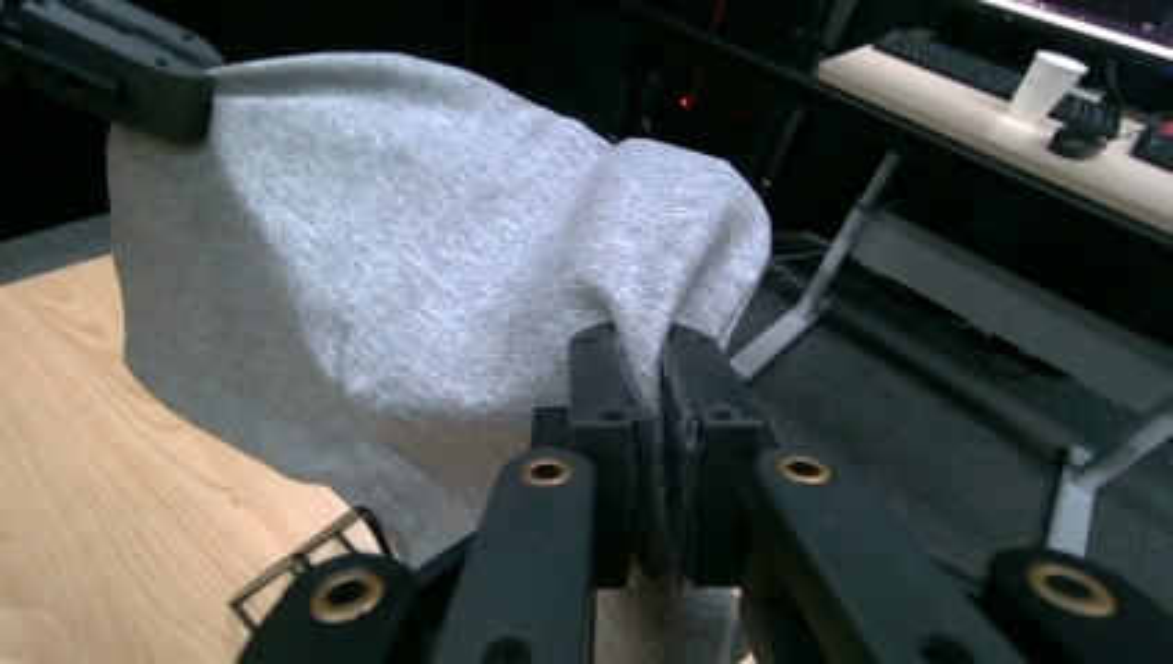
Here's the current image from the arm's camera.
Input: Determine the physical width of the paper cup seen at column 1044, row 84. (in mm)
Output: My estimate is 66 millimeters.
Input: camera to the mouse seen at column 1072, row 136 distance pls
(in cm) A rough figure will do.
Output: 90 centimeters from the camera.
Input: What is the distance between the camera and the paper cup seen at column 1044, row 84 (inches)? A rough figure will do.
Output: Estimated at 37 inches.
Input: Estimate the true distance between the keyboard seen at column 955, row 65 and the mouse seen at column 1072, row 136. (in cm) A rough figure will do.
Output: Approximately 29 centimeters.
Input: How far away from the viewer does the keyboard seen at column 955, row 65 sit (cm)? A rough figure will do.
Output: That's 111 centimeters.
